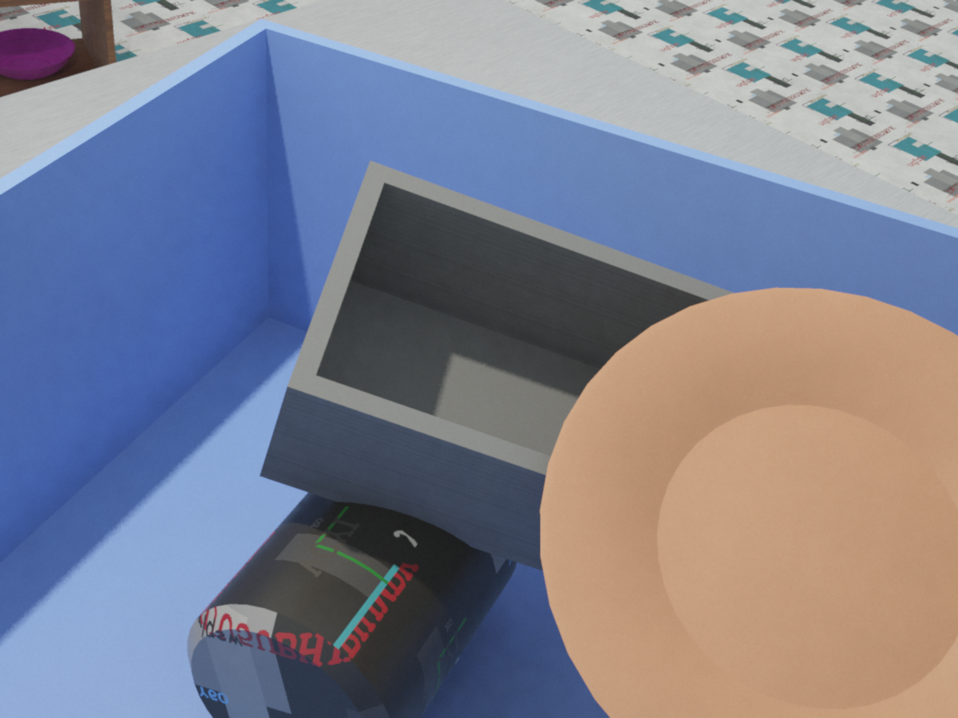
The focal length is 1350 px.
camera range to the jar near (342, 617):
46 cm
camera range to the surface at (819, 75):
274 cm
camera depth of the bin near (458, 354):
55 cm
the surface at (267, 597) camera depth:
46 cm
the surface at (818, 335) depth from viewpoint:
47 cm
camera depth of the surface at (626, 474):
45 cm
